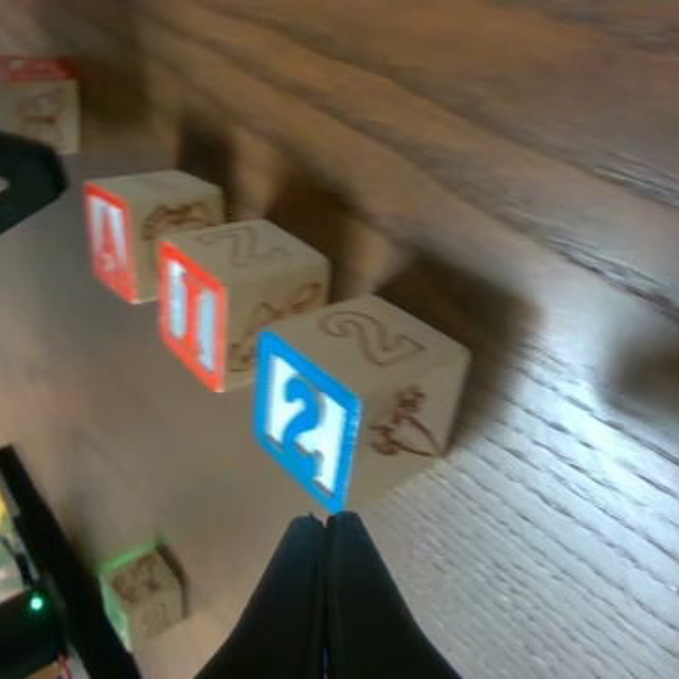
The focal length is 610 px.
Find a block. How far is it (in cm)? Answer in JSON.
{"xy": [244, 276], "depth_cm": 13.2}
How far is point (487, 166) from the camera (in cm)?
10.4
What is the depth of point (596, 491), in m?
0.10
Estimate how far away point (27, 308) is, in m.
0.40
